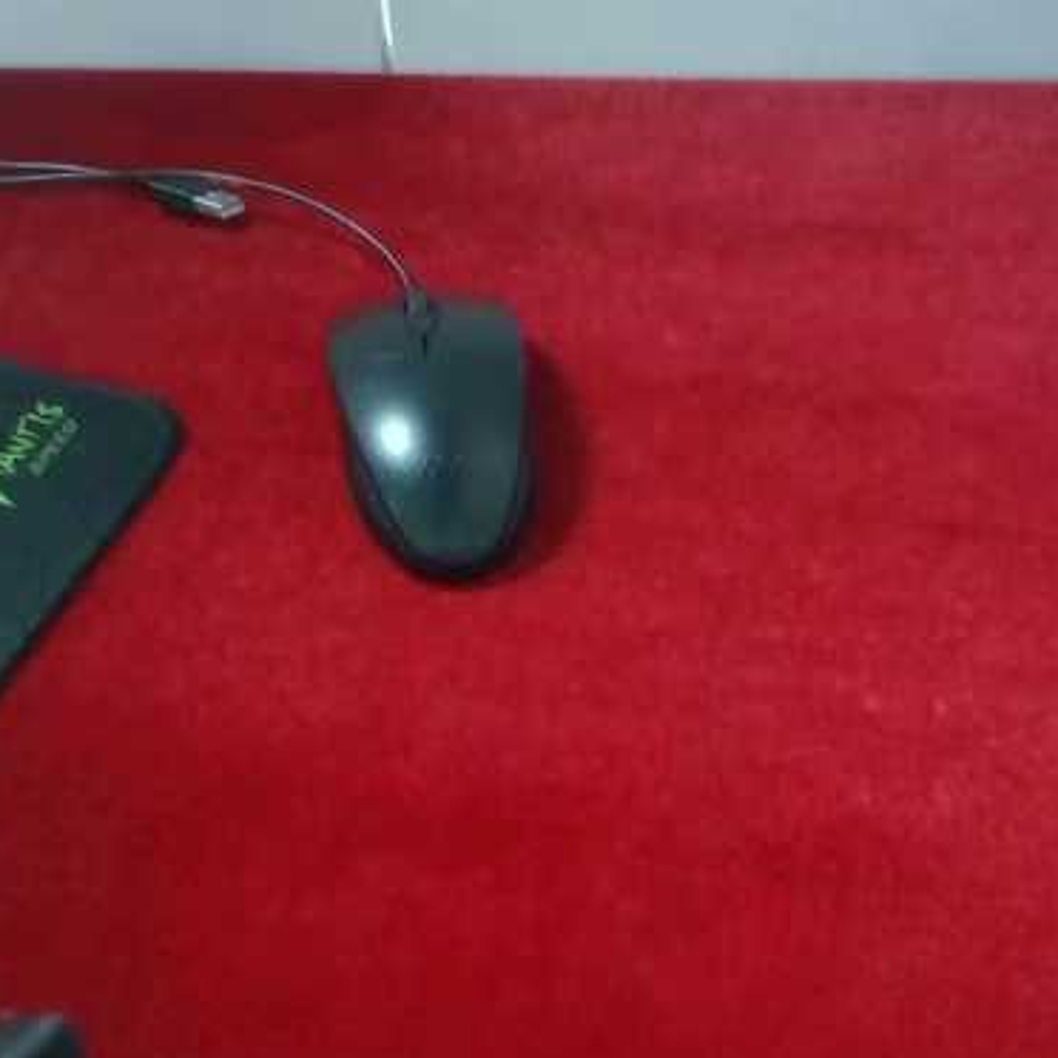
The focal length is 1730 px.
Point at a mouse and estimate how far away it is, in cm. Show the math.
Position in the image: (430, 371)
Opposite edges: (346, 444), (525, 429)
Apparent span = √((525 - 346)² + (444 - 429)²) = 180 px
True span ≈ 4.9 cm
Distance from the camera = focal length · true span / apparent span = 1730 · 4.9 / 180 = 47.1 cm
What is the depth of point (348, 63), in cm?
65.6
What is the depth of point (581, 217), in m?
0.60
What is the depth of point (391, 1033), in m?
0.39
